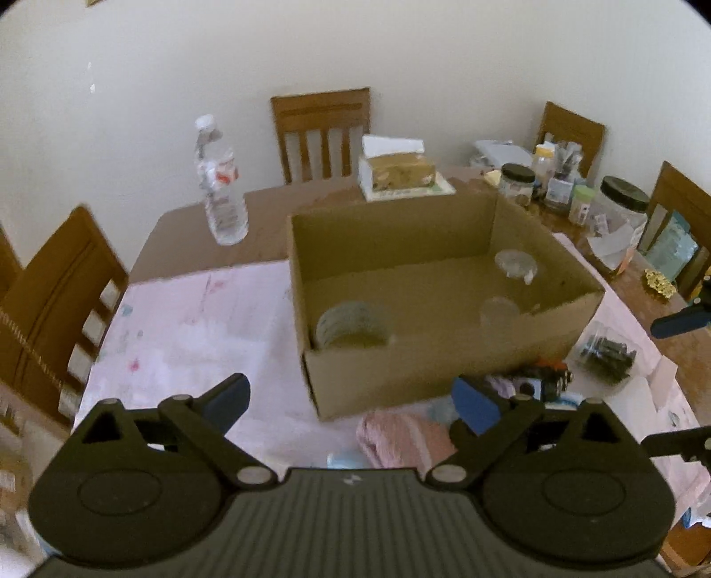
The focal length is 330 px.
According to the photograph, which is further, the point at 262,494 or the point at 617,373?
the point at 617,373

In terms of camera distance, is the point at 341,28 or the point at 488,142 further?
the point at 488,142

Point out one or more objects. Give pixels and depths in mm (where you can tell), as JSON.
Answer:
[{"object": "tissue box", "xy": [398, 171], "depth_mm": 582}, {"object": "open cardboard box", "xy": [445, 378]}, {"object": "white patterned cloth", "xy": [187, 320], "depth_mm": 394}, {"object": "water bottle", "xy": [220, 200]}]

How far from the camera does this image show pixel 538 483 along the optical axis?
4.8cm

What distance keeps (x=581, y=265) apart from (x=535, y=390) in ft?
0.46

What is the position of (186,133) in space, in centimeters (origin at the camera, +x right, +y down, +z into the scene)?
(-66.8, -67.1, 110.1)

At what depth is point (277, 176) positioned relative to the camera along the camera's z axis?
4.334 ft

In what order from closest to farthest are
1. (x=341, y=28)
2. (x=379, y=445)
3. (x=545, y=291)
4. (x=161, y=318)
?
(x=379, y=445) → (x=545, y=291) → (x=161, y=318) → (x=341, y=28)

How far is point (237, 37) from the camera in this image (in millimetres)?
895

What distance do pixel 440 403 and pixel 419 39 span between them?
4.441ft

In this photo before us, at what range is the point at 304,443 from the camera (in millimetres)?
279

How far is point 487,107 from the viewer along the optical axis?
1.23 m

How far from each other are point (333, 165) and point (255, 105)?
0.41 metres

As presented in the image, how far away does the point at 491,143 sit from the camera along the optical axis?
1251 mm

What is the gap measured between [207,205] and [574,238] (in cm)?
65.6

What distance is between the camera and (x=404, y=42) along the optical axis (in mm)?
1010

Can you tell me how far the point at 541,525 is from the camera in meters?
0.04

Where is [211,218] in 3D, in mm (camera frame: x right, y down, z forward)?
(-234, -136, 508)
